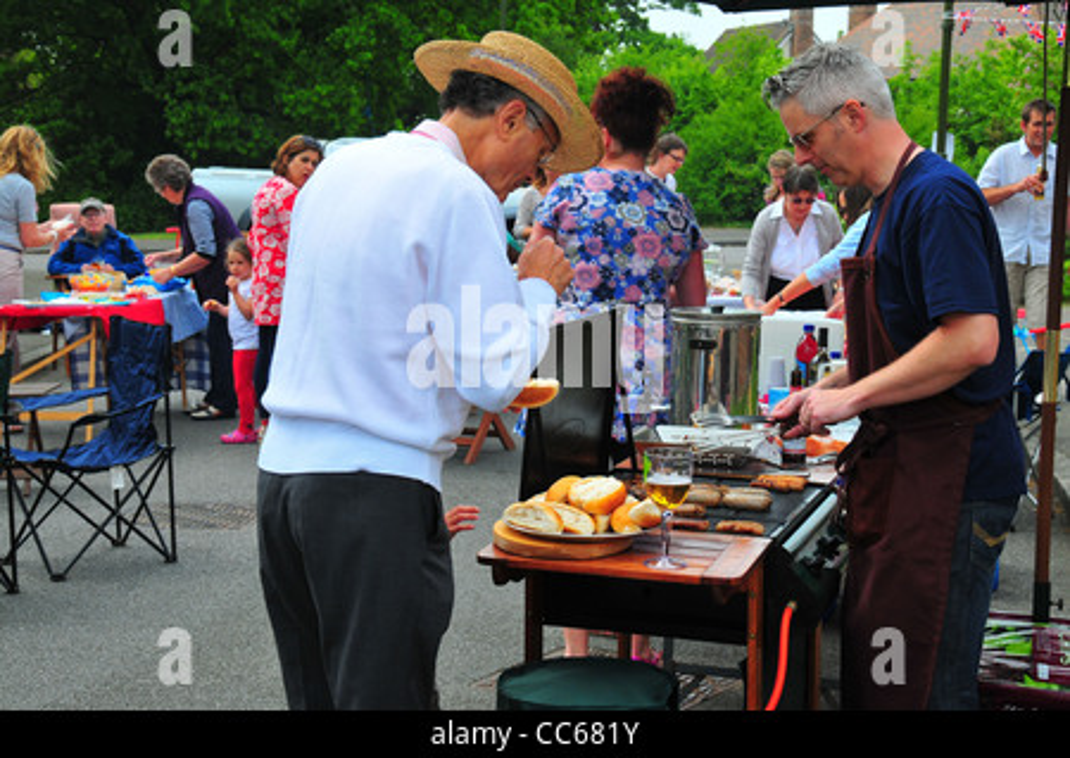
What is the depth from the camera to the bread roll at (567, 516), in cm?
313.5
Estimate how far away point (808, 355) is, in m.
5.551
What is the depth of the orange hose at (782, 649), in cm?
318.5
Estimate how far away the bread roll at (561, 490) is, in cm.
335.4
